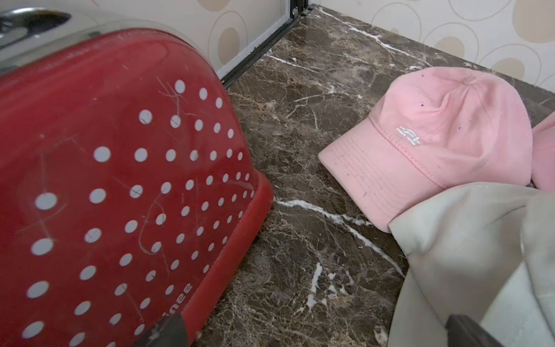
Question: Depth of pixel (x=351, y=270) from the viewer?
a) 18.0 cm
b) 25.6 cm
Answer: b

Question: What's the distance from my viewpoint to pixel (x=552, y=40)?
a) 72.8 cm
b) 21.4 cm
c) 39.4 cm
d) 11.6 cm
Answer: c

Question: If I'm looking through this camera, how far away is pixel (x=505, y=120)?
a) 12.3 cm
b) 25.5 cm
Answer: b

